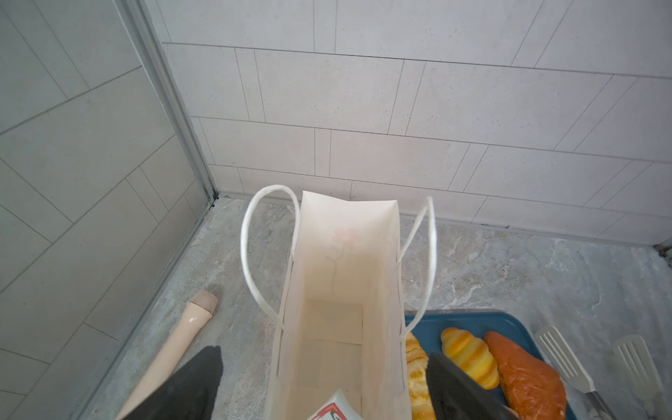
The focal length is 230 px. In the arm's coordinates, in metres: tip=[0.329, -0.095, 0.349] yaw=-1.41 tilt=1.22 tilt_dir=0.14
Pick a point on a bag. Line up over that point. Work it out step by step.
Bag: at (339, 340)
Where the gripper would land: below the image
Error right in the image ≈ 0.045 m
Error up in the image ≈ 0.113 m
Image right, in the arm's axes = (cos(yaw), sin(yaw)) = (cos(-1.41), sin(-1.41)) = (0.160, -0.987)
Image up, in the arm's axes = (-sin(yaw), cos(yaw)) = (0.987, 0.160)
Move = error right × image right + error up × image up = 0.045 × (0.160, -0.987) + 0.113 × (0.987, 0.160) = (0.119, -0.026) m
Goal = tip + move = (0.329, -0.095) + (0.119, -0.026) = (0.448, -0.121) m
Distance to move = √(0.119² + (-0.026)²) = 0.122 m
Lined up already (within 0.02 m)? 0.122 ≥ 0.02, so no
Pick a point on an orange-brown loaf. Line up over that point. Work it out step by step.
Orange-brown loaf: at (533, 388)
Where the gripper would land: below the image
Error right in the image ≈ 0.323 m
Error up in the image ≈ 0.039 m
Image right, in the arm's axes = (cos(yaw), sin(yaw)) = (cos(-1.41), sin(-1.41)) = (0.160, -0.987)
Image up, in the arm's axes = (-sin(yaw), cos(yaw)) = (0.987, 0.160)
Move = error right × image right + error up × image up = 0.323 × (0.160, -0.987) + 0.039 × (0.987, 0.160) = (0.090, -0.313) m
Goal = tip + move = (0.329, -0.095) + (0.090, -0.313) = (0.419, -0.408) m
Distance to move = √(0.090² + (-0.313)²) = 0.326 m
Lined up already (within 0.02 m)? 0.326 ≥ 0.02, so no
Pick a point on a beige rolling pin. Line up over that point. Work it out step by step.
Beige rolling pin: at (199, 309)
Where the gripper would land: below the image
Error right in the image ≈ -0.201 m
Error up in the image ≈ 0.153 m
Image right, in the arm's axes = (cos(yaw), sin(yaw)) = (cos(-1.41), sin(-1.41)) = (0.160, -0.987)
Image up, in the arm's axes = (-sin(yaw), cos(yaw)) = (0.987, 0.160)
Move = error right × image right + error up × image up = -0.201 × (0.160, -0.987) + 0.153 × (0.987, 0.160) = (0.119, 0.223) m
Goal = tip + move = (0.329, -0.095) + (0.119, 0.223) = (0.448, 0.128) m
Distance to move = √(0.119² + 0.223²) = 0.253 m
Lined up already (within 0.02 m)? 0.253 ≥ 0.02, so no
